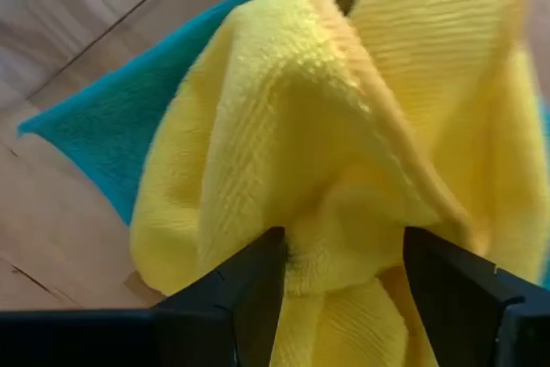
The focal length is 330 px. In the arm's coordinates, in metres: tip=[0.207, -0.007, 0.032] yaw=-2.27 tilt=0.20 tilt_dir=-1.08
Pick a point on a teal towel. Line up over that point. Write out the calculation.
Teal towel: pixel (98, 133)
Where the gripper would land: (349, 242)
Error right in the image ~ -0.096 m
Error up in the image ~ 0.035 m
Image right, in the arm's axes = (cos(yaw), sin(yaw)) = (cos(-2.27), sin(-2.27)) = (-0.644, -0.765)
Image up, in the arm's axes = (-sin(yaw), cos(yaw)) = (0.765, -0.644)
Move = error right * image right + error up * image up = -0.096 * (-0.644, -0.765) + 0.035 * (0.765, -0.644) = (0.089, 0.051) m
Goal = tip + move = (0.207, -0.007) + (0.089, 0.051) = (0.296, 0.044) m
Distance to move = sqrt(0.089**2 + 0.051**2) = 0.103 m
Already lined up (within 0.02 m)? 0.103 >= 0.02, so no
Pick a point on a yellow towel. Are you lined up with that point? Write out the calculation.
Yellow towel: pixel (332, 174)
Where the gripper would land: (349, 242)
Error right in the image ~ -0.006 m
Error up in the image ~ 0.023 m
Image right, in the arm's axes = (cos(yaw), sin(yaw)) = (cos(-2.27), sin(-2.27)) = (-0.644, -0.765)
Image up, in the arm's axes = (-sin(yaw), cos(yaw)) = (0.765, -0.644)
Move = error right * image right + error up * image up = -0.006 * (-0.644, -0.765) + 0.023 * (0.765, -0.644) = (0.021, -0.010) m
Goal = tip + move = (0.207, -0.007) + (0.021, -0.010) = (0.228, -0.017) m
Distance to move = sqrt(0.021**2 + (-0.010)**2) = 0.023 m
Lined up (within 0.02 m)? 0.023 >= 0.02, so no
